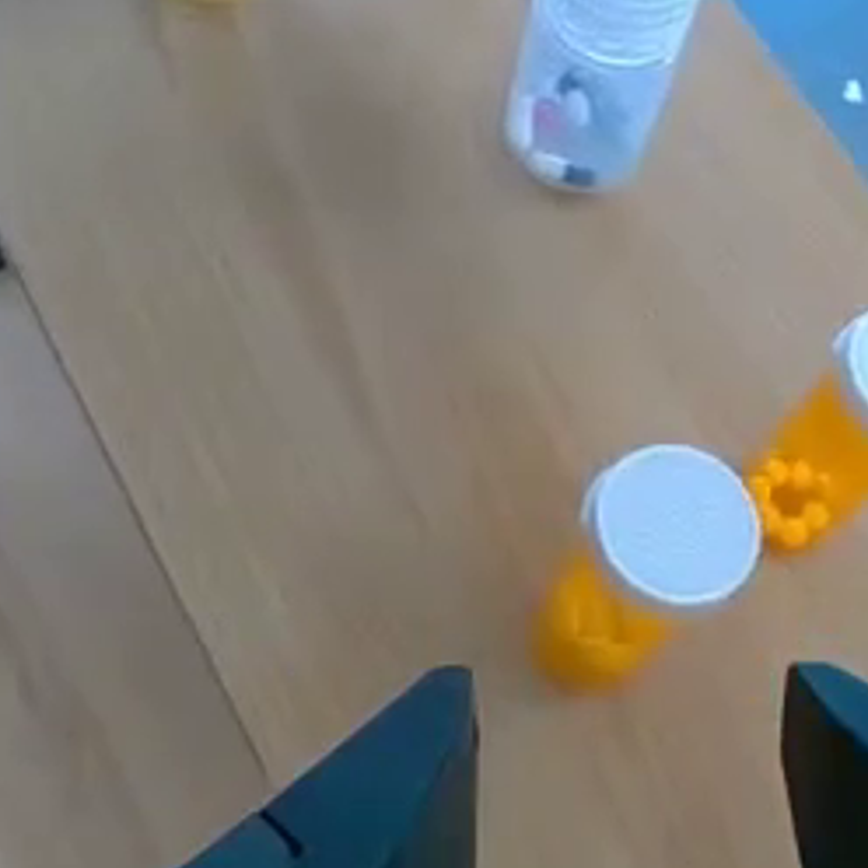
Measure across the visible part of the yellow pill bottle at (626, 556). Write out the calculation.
Physical size ≈ 2.3 cm
Edges: (585, 502), (678, 625)
Apparent size = √((678 − 585)² + (625 − 502)²) = 154 px
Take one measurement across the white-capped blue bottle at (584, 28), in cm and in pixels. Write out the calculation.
Physical size ≈ 3.1 cm
Edges: (532, 13), (676, 56)
Apparent size = √((676 − 532)² + (56 − 13)²) = 150 px
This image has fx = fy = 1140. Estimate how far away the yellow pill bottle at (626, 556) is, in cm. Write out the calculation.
Distance from the camera = focal length × physical size ÷ apparent size = 1140 × 2.3 ÷ 154 = 17.0 cm
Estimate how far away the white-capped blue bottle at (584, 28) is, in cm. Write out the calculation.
Distance from the camera = focal length × physical size ÷ apparent size = 1140 × 3.1 ÷ 150 = 23.6 cm
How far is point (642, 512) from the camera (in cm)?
17.2
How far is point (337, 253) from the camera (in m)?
0.25
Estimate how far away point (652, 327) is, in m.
0.26
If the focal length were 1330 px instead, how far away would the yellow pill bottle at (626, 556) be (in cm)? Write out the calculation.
Distance from the camera = focal length × physical size ÷ apparent size = 1330 × 2.3 ÷ 154 = 19.9 cm
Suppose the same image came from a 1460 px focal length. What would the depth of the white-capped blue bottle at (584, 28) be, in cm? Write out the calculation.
Distance from the camera = focal length × physical size ÷ apparent size = 1460 × 3.1 ÷ 150 = 30.2 cm
